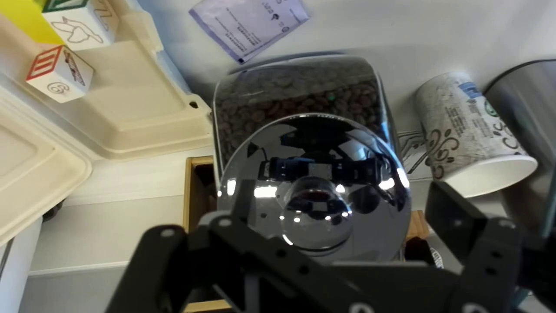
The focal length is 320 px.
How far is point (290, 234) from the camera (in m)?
0.20
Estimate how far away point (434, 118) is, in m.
0.33
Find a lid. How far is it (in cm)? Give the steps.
Location: (315, 184)
Edge pixels: (238, 147), (408, 222)
Apparent size = sqrt((408 - 238)^2 + (222 - 147)^2) = 186 px
Actual size ≈ 12.2 cm
Distance from the camera = focal length * actual size / apparent size = 320 * 12.2 / 186 = 21.0 cm
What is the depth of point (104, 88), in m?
0.30
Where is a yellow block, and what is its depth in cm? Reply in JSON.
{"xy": [35, 26], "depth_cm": 22.7}
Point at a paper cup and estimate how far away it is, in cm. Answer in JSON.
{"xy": [479, 160], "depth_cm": 27.9}
